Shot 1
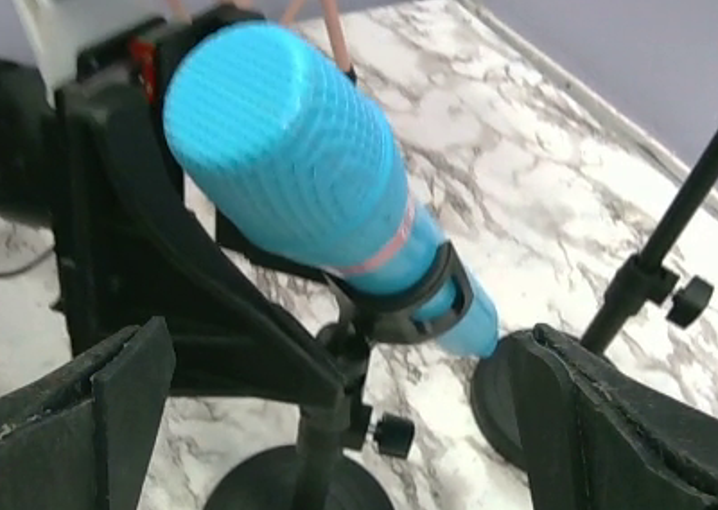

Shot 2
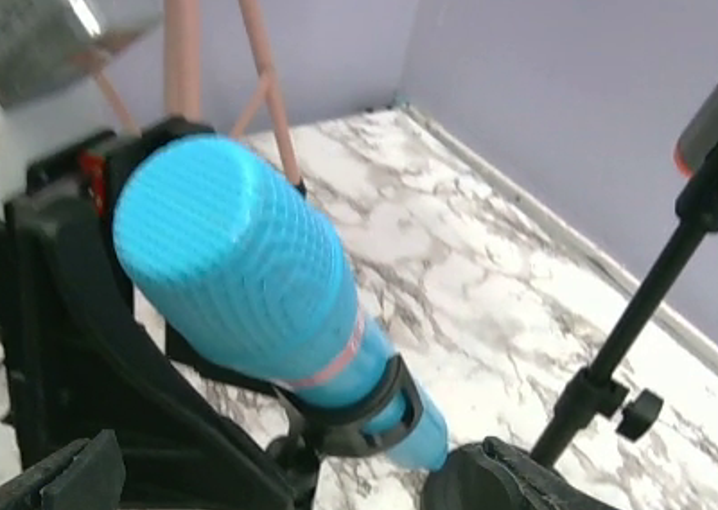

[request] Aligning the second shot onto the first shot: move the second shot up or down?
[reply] up
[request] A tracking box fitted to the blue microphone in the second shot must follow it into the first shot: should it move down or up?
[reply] up
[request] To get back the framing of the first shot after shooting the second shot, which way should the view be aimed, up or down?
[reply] down
